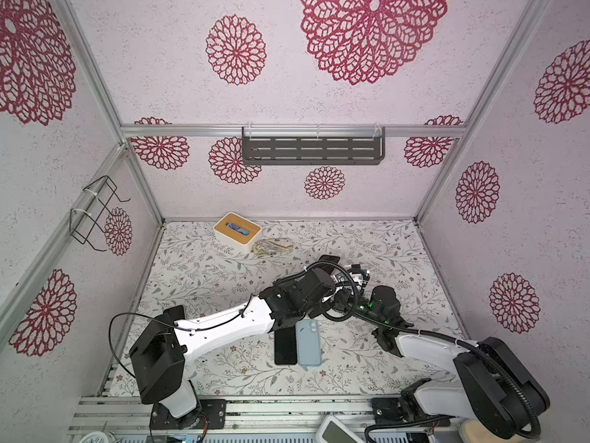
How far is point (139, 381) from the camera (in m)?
0.444
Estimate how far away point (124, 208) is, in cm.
99.2
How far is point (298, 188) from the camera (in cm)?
116.4
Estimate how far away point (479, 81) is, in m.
0.846
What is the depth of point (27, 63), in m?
0.607
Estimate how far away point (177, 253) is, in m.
1.120
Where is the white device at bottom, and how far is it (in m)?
(331, 430), 0.698 m
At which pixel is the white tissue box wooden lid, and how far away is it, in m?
(240, 234), 1.106 m
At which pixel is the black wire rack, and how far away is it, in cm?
(82, 222), 74.0 cm
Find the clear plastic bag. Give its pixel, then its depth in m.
(266, 247), 1.100 m
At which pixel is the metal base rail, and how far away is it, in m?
(113, 419), 0.761 m
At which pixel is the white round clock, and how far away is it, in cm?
(98, 436), 69.4 cm
